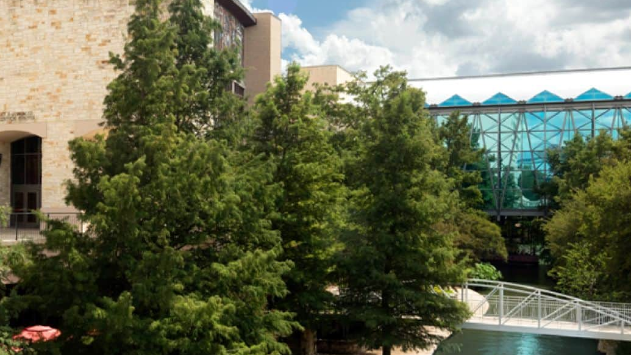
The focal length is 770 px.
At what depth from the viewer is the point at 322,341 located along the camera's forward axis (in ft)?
99.1

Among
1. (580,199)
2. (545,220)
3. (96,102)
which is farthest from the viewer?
(545,220)

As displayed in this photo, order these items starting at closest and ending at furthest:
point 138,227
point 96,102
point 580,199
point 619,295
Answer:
1. point 138,227
2. point 96,102
3. point 619,295
4. point 580,199

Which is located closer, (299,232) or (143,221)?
(143,221)

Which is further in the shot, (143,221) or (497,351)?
(497,351)

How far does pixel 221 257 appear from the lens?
16.1 metres

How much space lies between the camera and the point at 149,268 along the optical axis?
14629 millimetres

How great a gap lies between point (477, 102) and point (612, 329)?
3706 cm

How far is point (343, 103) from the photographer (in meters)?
37.6

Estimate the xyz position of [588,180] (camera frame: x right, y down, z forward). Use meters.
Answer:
(14.10, 0.00, 43.07)

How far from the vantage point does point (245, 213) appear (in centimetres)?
1733

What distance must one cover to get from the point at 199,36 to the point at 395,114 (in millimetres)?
8470

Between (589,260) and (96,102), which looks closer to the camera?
(96,102)

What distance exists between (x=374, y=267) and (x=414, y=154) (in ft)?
12.7

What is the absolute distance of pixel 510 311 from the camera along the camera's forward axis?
1082 inches

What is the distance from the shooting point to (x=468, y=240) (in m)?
40.6

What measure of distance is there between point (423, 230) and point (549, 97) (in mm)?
38646

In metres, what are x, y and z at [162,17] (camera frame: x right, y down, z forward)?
(-4.76, -4.95, 23.04)

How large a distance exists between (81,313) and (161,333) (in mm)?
1667

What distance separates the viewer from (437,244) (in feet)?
83.8

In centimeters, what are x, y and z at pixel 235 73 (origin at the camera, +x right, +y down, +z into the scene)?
(-222, -284, 2067)

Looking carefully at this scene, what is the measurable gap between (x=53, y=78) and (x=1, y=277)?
38.0ft

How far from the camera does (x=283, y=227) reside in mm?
23508
